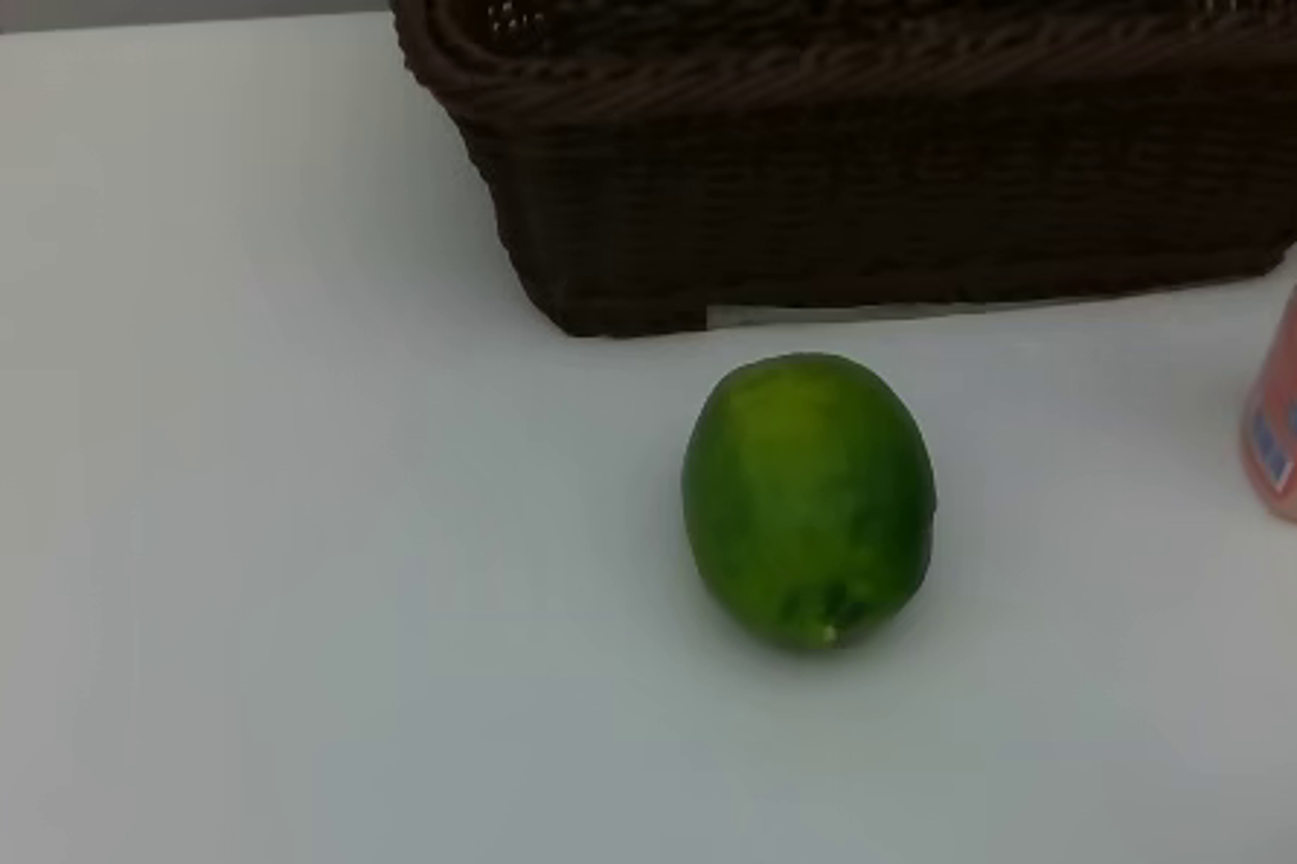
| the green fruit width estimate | 6 cm |
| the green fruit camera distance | 42 cm |
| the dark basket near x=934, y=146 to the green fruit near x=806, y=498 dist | 11 cm |
